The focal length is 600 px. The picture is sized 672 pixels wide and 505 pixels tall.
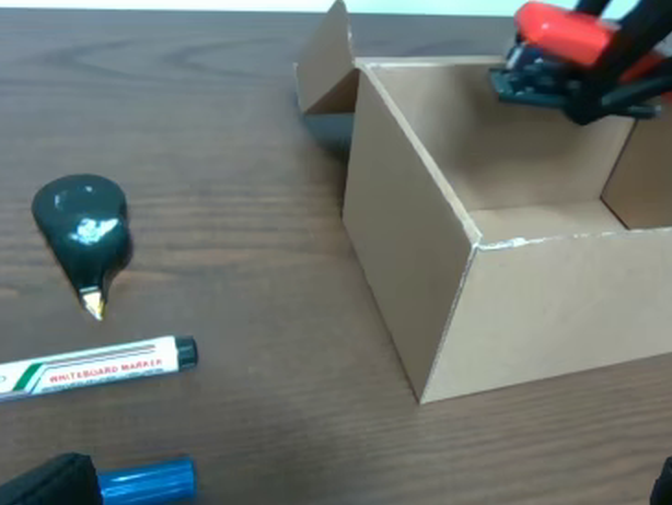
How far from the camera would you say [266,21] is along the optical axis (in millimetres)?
570

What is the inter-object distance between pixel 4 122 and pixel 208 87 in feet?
0.461

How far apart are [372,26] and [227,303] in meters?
0.384

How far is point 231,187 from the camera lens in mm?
377

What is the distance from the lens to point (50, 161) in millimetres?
376

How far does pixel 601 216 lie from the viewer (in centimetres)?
39.7

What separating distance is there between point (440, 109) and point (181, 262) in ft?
0.538

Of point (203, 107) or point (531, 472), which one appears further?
point (203, 107)

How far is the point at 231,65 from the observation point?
49.6cm

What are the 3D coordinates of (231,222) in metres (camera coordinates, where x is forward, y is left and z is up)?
(0.351, 0.060, 0.017)

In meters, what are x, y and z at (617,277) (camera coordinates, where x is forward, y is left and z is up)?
(0.247, -0.120, -0.011)

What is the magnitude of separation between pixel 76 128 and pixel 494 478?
1.107 ft

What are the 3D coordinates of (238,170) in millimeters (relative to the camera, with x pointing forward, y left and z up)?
(390, 62, 52)

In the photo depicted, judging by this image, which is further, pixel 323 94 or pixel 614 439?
pixel 323 94

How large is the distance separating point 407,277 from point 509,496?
102 millimetres

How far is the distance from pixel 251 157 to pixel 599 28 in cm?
23.2

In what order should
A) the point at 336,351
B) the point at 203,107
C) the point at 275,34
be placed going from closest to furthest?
the point at 336,351 → the point at 203,107 → the point at 275,34

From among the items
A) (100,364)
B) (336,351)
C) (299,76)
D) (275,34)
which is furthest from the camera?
(275,34)

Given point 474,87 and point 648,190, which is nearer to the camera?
point 474,87

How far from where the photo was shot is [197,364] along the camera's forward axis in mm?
276

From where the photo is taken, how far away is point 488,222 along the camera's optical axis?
0.379m

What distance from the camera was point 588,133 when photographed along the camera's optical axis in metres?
0.369

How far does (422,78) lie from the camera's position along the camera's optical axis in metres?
0.316
